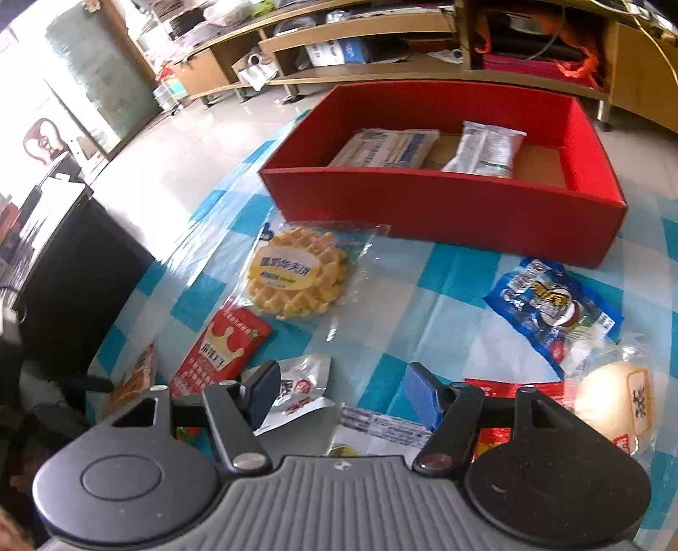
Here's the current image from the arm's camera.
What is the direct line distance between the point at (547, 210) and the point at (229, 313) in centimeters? Going straight from the point at (547, 210) to the point at (229, 313) covers 25.3 cm.
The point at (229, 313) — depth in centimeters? The z-distance from the camera to the point at (229, 313) is 25.5 cm.
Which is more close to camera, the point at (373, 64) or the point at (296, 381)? Between the point at (373, 64) and the point at (296, 381), the one that comes first in depth is the point at (296, 381).
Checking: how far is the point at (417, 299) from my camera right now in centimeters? The scene depth at the point at (417, 299) is 22.4 cm.
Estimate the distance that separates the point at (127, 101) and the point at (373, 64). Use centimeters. Measured in 3D, the distance from the point at (127, 101) to the point at (373, 64) is 222.5 cm.
